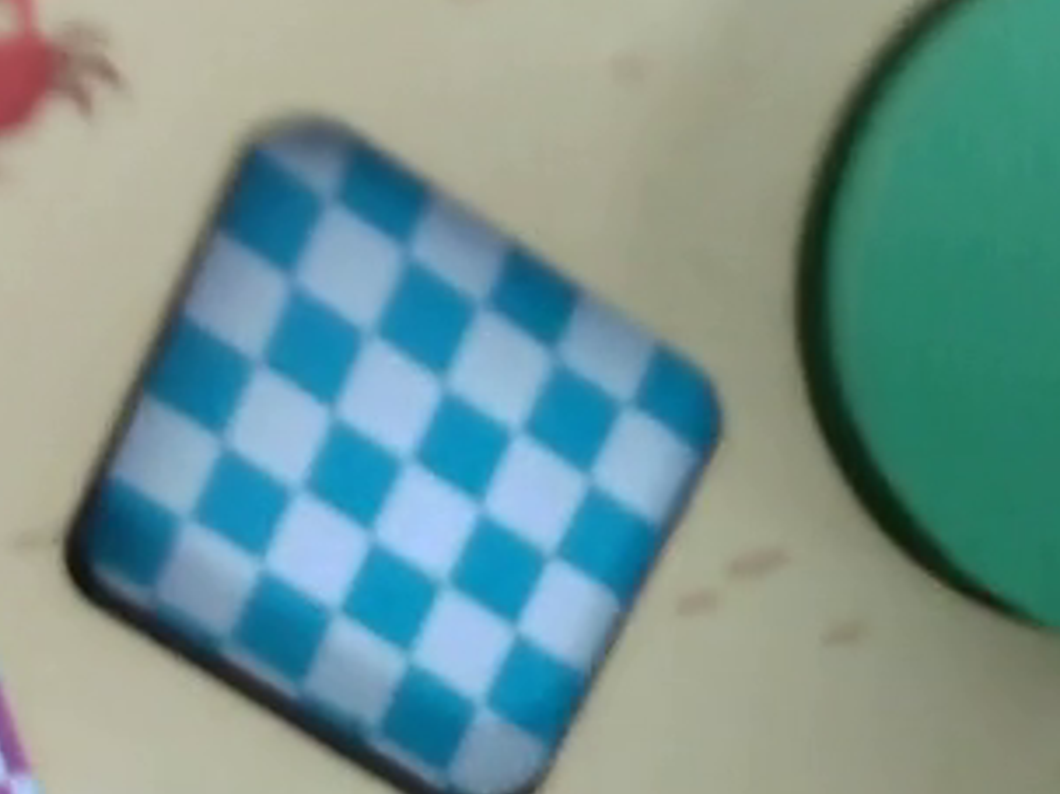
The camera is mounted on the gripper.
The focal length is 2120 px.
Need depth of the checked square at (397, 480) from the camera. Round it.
About 4 in.

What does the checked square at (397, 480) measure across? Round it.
Something like 1 in.

